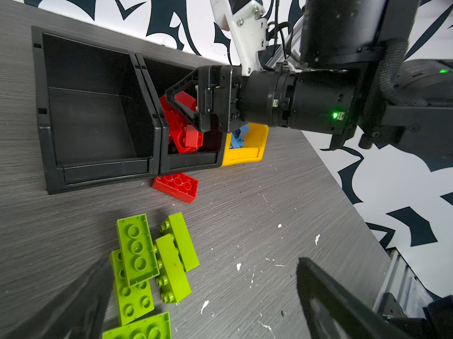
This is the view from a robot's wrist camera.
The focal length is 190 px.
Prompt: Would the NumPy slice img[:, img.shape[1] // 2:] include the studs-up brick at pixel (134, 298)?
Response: No.

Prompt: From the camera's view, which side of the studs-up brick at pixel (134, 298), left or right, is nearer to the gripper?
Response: Right.

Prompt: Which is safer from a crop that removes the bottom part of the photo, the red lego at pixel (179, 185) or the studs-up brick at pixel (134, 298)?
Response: The red lego.

